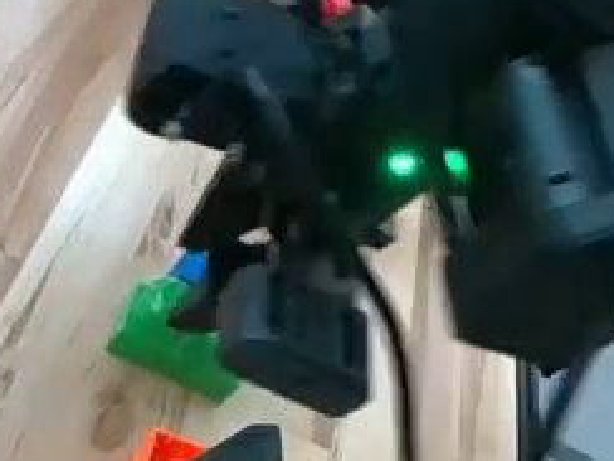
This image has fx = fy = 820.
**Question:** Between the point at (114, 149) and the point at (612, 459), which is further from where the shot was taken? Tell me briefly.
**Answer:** The point at (612, 459).

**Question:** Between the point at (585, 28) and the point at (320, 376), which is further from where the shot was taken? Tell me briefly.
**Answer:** The point at (320, 376).

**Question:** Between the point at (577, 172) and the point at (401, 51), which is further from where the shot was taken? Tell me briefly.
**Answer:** The point at (401, 51).

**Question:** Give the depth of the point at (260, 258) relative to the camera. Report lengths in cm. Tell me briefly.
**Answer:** Maybe 27.7 cm.

